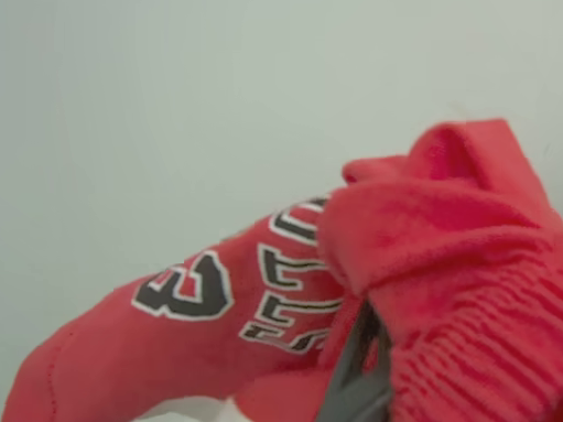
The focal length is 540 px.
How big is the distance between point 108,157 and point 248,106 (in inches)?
6.10

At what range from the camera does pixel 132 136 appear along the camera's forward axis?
2.005 feet

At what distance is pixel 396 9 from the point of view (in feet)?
2.06

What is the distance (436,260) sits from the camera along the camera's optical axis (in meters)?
0.08

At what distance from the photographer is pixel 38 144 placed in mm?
590

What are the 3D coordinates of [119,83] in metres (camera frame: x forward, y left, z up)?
(0.586, 0.154, 0.125)

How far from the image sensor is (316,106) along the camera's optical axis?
64.9 centimetres

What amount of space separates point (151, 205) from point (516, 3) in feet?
1.68

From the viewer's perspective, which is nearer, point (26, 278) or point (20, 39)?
point (20, 39)

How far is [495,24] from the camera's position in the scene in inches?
26.19

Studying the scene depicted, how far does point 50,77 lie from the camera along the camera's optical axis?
570 millimetres

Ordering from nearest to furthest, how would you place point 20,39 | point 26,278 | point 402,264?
point 402,264, point 20,39, point 26,278

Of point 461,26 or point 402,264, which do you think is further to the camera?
point 461,26

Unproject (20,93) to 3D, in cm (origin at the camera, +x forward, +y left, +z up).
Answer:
(56.9, 23.8, 10.8)

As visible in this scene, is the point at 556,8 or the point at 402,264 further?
the point at 556,8

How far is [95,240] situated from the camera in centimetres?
64.5

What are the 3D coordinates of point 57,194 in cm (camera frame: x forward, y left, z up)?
(61.4, 22.5, 1.5)

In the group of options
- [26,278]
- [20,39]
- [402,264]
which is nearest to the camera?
[402,264]

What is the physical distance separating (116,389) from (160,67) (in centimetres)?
49.7

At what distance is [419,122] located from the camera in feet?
2.27

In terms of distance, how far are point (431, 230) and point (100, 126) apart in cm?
55.6

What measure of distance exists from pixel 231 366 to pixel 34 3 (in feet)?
1.66
